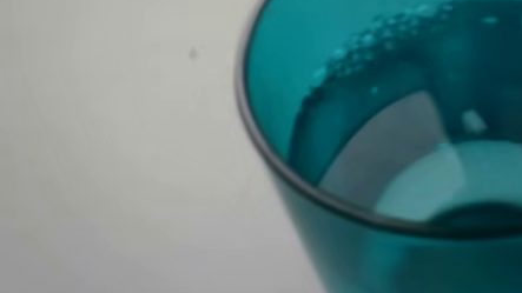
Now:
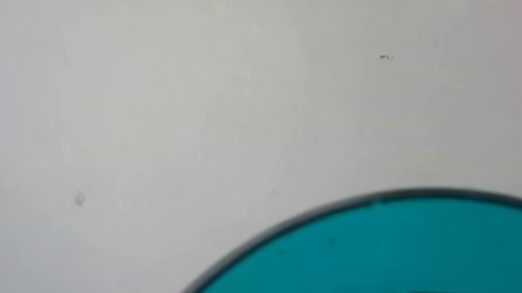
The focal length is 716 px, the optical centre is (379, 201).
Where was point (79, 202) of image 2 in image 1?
[192, 55]
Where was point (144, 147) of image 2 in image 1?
[241, 10]
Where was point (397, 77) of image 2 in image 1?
out of view
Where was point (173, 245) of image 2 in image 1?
hidden
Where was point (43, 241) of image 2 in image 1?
[165, 84]
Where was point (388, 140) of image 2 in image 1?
out of view
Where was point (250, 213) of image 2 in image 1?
hidden
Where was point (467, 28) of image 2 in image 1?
out of view
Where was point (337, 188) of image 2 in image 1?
hidden
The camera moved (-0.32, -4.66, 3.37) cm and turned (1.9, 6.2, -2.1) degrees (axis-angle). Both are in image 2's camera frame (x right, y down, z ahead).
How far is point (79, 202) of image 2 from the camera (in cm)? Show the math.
Same point in image 1: (192, 55)
Lens distortion: small
Without the rotation = (192, 55) rotated by (-1.9, -6.2, 2.1) degrees = (113, 67)
Shift in y = 67 - 202 = -135 px
Pixels from centre = 67 - 201 = -134 px
Depth = (focal length * move down - pixels from centre * move ahead) / shift = (716 * (-4.66) - (-134) * 3.37) / (-135) = (-3336.56 - (-451.58)) / (-135) = -2884.98 / (-135) = 21.4 cm
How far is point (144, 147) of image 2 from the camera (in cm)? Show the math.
Same point in image 1: (241, 10)
Lens distortion: small
Without the rotation = (241, 10) rotated by (-1.9, -6.2, 2.1) degrees = (167, 24)
Shift in y = 24 - 147 = -123 px
Pixels from centre = 24 - 201 = -177 px
Depth = (focal length * move down - pixels from centre * move ahead) / shift = (716 * (-4.66) - (-177) * 3.37) / (-123) = (-3336.56 - (-596.49)) / (-123) = -2740.07 / (-123) = 22.3 cm
